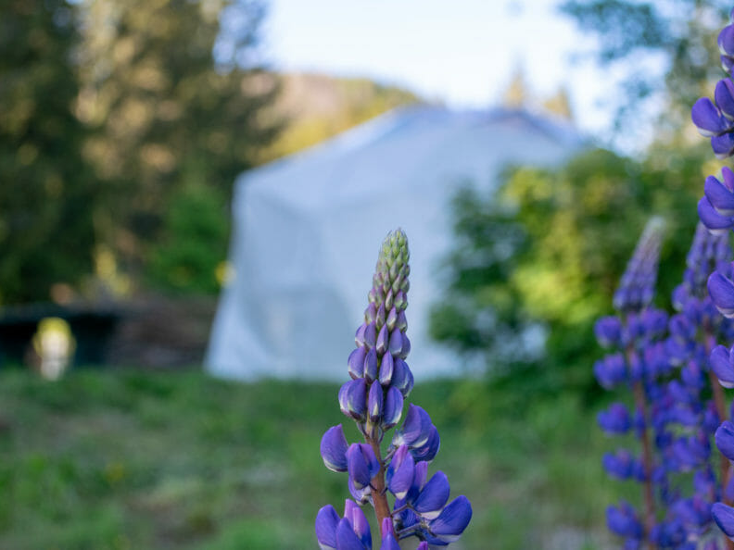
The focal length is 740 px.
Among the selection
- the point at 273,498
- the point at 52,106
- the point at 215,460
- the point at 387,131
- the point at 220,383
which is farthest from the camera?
the point at 52,106

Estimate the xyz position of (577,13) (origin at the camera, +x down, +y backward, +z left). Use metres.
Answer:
(-2.37, -6.63, -1.91)

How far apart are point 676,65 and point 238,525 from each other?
17.5 ft

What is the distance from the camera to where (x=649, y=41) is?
6.47 metres

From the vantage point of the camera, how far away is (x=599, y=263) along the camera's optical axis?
6.47 metres

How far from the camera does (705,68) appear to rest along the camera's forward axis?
21.2ft

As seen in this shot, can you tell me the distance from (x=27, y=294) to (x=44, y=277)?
1.57 ft

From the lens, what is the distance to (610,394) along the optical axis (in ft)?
21.3

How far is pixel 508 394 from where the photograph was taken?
723 cm

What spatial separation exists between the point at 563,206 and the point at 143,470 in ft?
14.2

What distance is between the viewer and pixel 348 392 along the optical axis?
3.00ft

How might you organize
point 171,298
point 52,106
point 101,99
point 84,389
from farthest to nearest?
point 101,99 → point 171,298 → point 52,106 → point 84,389

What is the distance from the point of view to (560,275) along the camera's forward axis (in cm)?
684

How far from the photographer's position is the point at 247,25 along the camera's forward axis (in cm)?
2940

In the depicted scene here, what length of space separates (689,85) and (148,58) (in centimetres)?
2263

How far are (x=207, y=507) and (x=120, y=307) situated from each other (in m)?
11.3

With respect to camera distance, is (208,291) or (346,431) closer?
(346,431)

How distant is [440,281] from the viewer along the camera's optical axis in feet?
27.6

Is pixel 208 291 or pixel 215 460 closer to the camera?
pixel 215 460

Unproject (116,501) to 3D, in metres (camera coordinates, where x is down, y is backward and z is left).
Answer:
(1.60, -5.25, 1.77)

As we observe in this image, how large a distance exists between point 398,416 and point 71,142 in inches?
661

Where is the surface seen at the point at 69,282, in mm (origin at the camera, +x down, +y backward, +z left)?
(168, -15854, 6340)

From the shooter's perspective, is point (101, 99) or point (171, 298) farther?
point (101, 99)
